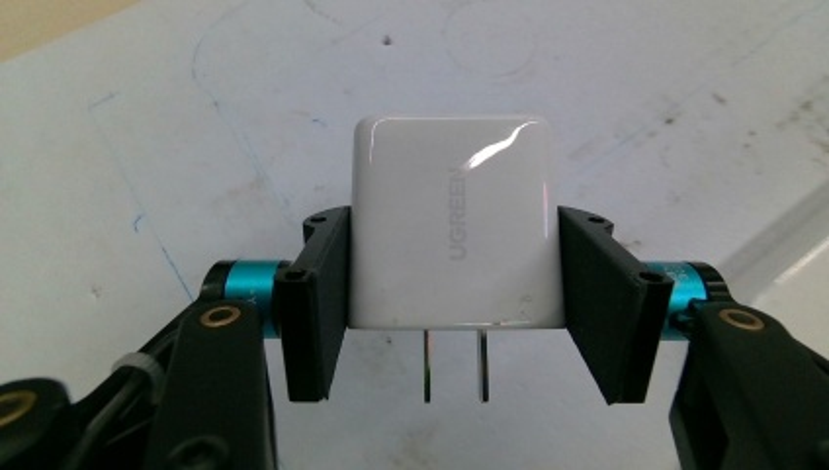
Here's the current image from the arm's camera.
Along the camera's viewing axis, the white UGREEN wall charger is ten centimetres out.
The physical width of the white UGREEN wall charger comes out to five centimetres.
